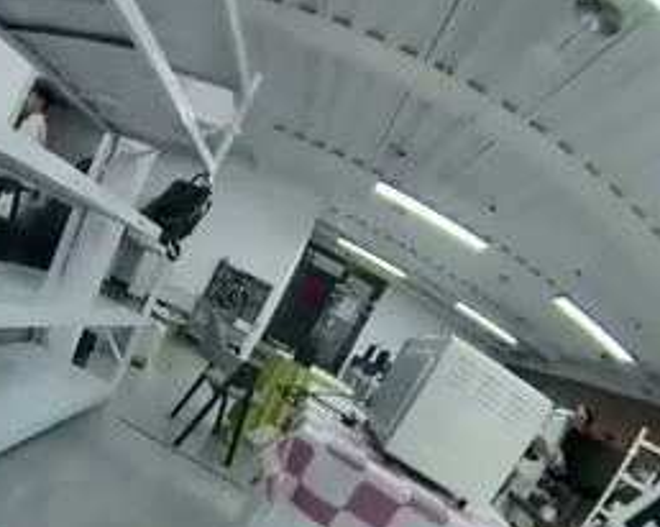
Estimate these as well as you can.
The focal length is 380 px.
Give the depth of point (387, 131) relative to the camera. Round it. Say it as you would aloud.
Three hundred eighty-five centimetres

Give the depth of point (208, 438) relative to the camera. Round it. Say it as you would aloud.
Two hundred twenty-two centimetres

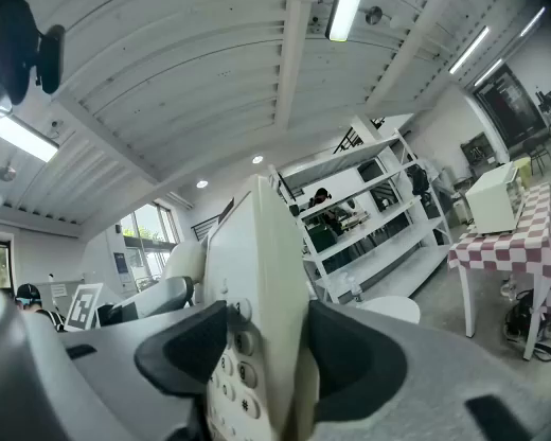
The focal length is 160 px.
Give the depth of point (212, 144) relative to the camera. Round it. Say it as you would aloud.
Two hundred three centimetres

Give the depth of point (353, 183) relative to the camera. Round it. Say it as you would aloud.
Four hundred seventy-four centimetres

